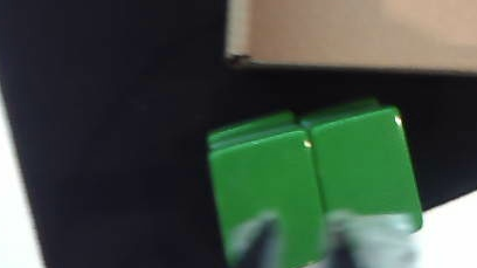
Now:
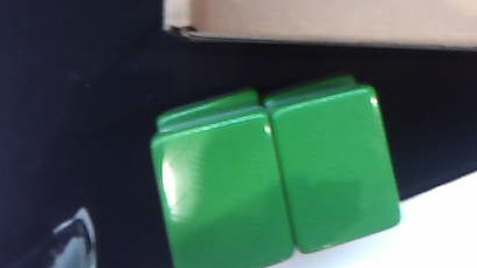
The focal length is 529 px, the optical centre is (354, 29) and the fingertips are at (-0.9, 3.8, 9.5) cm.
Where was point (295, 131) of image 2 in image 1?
[330, 146]
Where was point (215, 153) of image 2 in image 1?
[263, 165]
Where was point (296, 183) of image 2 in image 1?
[332, 192]
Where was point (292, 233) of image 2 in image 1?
[329, 236]
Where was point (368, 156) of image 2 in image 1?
[394, 169]
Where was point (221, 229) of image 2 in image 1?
[268, 232]
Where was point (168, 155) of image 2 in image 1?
[224, 166]
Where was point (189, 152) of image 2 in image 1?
[241, 164]
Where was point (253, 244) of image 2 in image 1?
[295, 245]
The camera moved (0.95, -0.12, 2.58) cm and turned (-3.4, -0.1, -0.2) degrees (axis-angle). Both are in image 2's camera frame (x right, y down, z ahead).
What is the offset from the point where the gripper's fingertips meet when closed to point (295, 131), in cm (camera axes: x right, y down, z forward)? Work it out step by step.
In image 1: (330, 146)
Lens distortion: small
Without the rotation = (330, 146) rotated by (3.4, 0.1, 0.2) degrees = (331, 113)
Parallax in x = 331 - 295 = 36 px
Pixels from centre = 331 - 354 = -23 px
Depth = (focal length × move right - pixels from centre × move ahead) / parallax = (529 × 0.95 - (-23) × 2.58) / 36 = (502.55 - (-59.34)) / 36 = 561.89 / 36 = 15.6 cm
Right of the camera = (x - centre x) × depth / focal length = (295 - 354) × 15.6 / 529 = -1.7 cm
Down from the camera = (y - centre y) × depth / focal length = (131 - 29) × 15.6 / 529 = 3.0 cm
From the fingertips = (right, down, depth) - fingertips = (-1.7, 3.0, 15.6) - (-0.9, 3.8, 9.5) = (-0.8, -0.8, 6.1) cm
Would closing now pinch that exact spot? no
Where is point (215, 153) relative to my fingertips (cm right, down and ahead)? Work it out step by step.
In image 1: (263, 165)
Lens distortion: small
Without the rotation = (263, 165) rotated by (3.4, 0.1, 0.2) degrees = (265, 132)
Parallax in x = 265 - 215 = 50 px
Pixels from centre = 265 - 354 = -89 px
Depth = (focal length × move right - pixels from centre × move ahead) / parallax = (529 × 0.95 - (-89) × 2.58) / 50 = (502.55 - (-229.62)) / 50 = 732.17 / 50 = 14.6 cm
Right of the camera = (x - centre x) × depth / focal length = (215 - 354) × 14.6 / 529 = -3.8 cm
Down from the camera = (y - centre y) × depth / focal length = (153 - 29) × 14.6 / 529 = 3.4 cm
From the fingertips = (right, down, depth) - fingertips = (-3.8, 3.4, 14.6) - (-0.9, 3.8, 9.5) = (-2.9, -0.4, 5.1) cm
Would closing now pinch that exact spot? no
